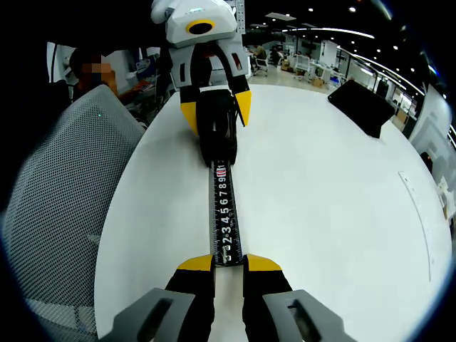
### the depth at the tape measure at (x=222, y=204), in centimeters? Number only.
15.1

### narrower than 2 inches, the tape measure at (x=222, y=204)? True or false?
True

